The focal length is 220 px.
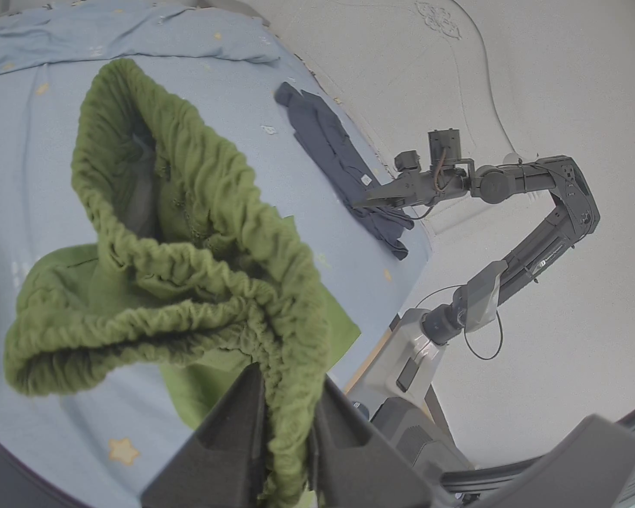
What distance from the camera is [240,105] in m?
0.480

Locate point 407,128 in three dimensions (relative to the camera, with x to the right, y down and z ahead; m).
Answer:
(0.369, -0.488, 0.796)

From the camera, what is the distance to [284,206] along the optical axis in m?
0.441

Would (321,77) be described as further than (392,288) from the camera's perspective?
Yes

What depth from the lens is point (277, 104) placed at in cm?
58.2

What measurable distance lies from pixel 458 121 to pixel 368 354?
82.5 cm

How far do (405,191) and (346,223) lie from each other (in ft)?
0.778

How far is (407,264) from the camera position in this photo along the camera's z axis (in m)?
0.673

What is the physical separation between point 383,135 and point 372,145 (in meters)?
0.066

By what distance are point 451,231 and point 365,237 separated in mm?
489

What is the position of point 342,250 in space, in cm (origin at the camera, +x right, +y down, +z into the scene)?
(5.7, -0.7, 50.4)

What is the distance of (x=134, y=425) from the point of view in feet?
0.533

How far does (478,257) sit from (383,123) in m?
0.655

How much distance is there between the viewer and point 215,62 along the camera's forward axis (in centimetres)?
49.4

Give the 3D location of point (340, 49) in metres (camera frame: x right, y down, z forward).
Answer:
(0.137, -0.912, 0.787)

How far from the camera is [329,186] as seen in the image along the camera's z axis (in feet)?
1.870

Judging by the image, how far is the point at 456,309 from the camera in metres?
0.457

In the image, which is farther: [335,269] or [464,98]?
[464,98]

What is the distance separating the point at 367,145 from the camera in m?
0.862

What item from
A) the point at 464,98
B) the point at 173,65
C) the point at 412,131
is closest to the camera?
the point at 173,65

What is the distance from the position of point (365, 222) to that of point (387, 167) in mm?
442

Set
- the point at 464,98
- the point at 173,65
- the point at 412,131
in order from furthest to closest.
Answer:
the point at 412,131 > the point at 464,98 > the point at 173,65

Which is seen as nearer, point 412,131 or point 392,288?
point 392,288
